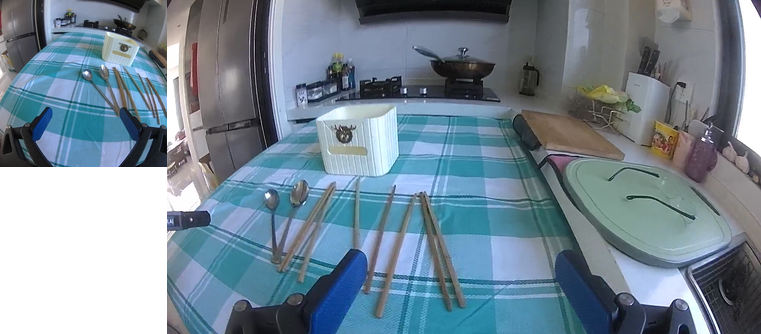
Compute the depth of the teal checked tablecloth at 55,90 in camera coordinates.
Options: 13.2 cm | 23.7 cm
23.7 cm
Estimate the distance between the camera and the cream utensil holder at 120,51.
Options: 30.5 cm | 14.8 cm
30.5 cm
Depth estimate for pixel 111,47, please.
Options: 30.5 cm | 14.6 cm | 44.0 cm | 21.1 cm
30.5 cm
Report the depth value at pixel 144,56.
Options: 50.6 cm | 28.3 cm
50.6 cm
